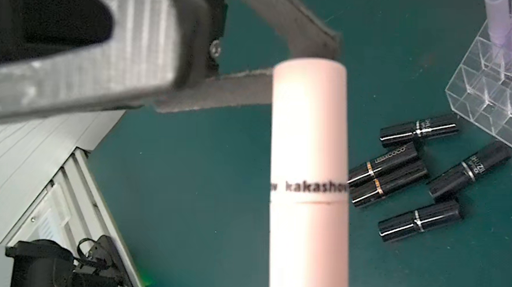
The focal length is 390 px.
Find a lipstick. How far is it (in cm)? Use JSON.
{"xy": [436, 126], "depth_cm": 38.7}
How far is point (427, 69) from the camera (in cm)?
43.2
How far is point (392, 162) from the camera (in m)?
0.394
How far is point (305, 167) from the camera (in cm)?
9.1
